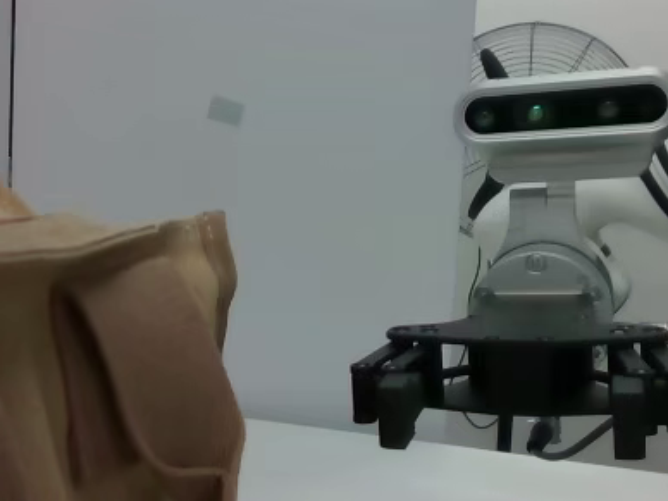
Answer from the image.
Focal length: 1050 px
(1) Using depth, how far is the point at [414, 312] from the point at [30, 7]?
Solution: 17.9 inches
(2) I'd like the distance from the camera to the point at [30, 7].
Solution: 38.0 inches
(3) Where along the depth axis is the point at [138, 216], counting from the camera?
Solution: 37.9 inches
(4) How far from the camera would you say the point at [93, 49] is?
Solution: 37.8 inches
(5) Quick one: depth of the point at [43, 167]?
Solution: 38.3 inches
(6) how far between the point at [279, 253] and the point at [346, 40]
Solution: 7.8 inches
